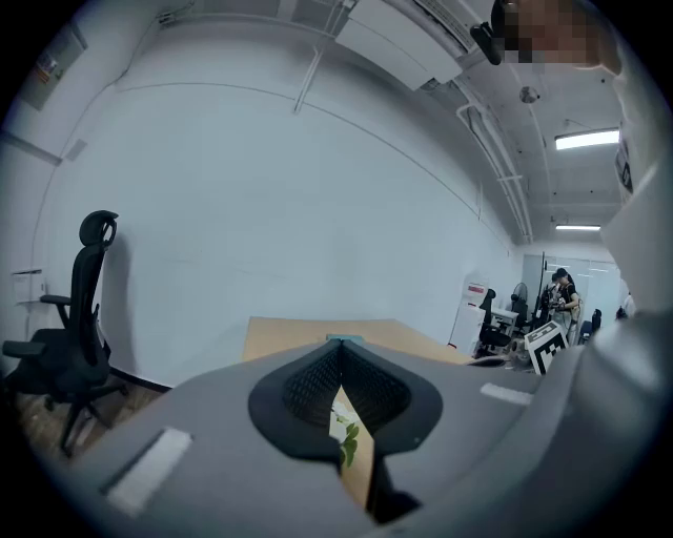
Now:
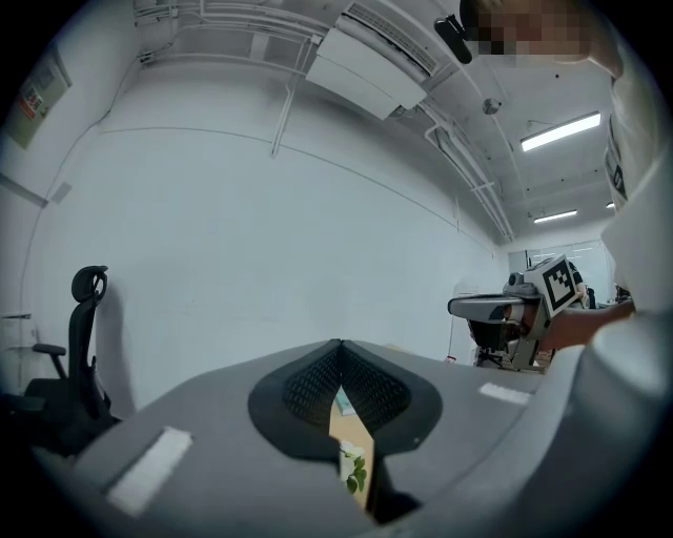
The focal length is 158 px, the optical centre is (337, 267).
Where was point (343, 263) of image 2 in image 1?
[357, 228]
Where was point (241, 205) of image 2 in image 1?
[258, 158]
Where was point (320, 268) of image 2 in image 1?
[333, 230]
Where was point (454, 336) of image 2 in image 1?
[458, 325]
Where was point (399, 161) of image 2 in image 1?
[426, 136]
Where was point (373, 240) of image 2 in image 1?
[391, 210]
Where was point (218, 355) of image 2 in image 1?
[221, 307]
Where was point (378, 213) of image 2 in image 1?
[399, 184]
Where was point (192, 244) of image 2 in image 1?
[206, 193]
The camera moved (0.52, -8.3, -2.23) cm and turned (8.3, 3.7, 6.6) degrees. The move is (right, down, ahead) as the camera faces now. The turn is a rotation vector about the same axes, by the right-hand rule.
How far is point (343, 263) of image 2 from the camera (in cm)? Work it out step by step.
In image 1: (357, 228)
Lens distortion: small
With the camera's turn undone = (357, 228) rotated by (-8.3, -3.7, -6.6) degrees = (343, 250)
Parallax in y = 250 - 263 = -13 px
Pixels from centre = 250 - 267 = -17 px
Depth = (focal length × move down - pixels from centre × move ahead) / parallax = (158 × (-8.3) - (-17) × (-2.23)) / (-13) = (-1311.4 - 37.91) / (-13) = -1349.31 / (-13) = 103.8 cm
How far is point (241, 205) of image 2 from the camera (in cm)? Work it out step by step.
In image 1: (258, 158)
Lens distortion: too large to triangulate
Depth ≈ 77.3 cm
